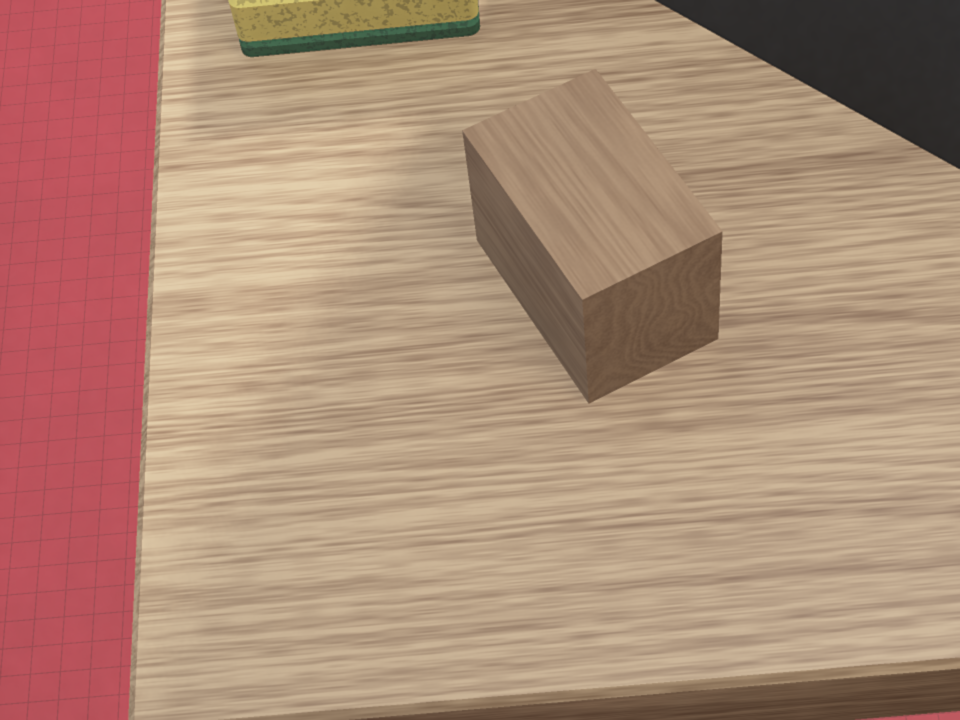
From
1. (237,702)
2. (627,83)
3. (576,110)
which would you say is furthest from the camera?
(627,83)

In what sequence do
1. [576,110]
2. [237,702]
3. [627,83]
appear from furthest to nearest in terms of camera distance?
[627,83], [576,110], [237,702]

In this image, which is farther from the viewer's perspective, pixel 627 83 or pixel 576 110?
pixel 627 83

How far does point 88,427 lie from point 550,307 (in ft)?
2.99

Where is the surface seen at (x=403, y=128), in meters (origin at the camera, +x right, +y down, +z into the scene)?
(-0.022, -0.068, 0.582)

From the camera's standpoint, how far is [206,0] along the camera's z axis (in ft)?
2.03

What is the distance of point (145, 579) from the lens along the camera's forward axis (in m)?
0.51

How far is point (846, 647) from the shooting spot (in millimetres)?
481

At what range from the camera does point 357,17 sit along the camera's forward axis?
590mm

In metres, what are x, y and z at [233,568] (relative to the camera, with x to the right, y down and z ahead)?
(-0.063, 0.053, 0.506)

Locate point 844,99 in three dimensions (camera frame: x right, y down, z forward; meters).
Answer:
(0.105, -0.075, 0.572)

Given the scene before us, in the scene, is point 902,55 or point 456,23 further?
point 456,23

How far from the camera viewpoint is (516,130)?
1.694 ft

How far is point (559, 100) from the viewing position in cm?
52.1

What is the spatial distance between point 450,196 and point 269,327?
6.6 centimetres

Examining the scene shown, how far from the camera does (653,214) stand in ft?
1.63

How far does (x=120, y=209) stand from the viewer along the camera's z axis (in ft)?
4.87

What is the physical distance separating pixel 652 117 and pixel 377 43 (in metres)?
0.09

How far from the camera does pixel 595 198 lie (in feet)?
1.65

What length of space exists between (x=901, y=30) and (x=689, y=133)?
7.0 cm

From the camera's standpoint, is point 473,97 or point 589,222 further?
point 473,97

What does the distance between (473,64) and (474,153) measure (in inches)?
3.33

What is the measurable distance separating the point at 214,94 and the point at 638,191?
15.6cm
